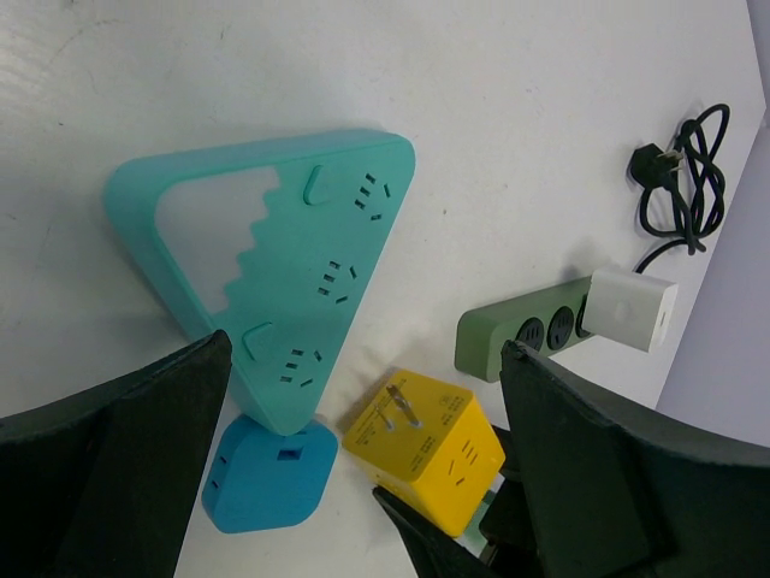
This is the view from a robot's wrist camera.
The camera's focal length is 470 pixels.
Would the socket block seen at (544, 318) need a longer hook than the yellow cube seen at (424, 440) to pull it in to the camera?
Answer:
yes
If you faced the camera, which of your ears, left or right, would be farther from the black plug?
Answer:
right
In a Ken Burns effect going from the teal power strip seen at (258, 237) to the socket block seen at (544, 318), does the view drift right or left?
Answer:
right
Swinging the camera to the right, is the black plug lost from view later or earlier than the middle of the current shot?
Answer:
later
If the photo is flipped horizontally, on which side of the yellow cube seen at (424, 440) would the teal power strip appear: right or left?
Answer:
right
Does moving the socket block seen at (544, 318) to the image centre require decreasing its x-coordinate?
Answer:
yes
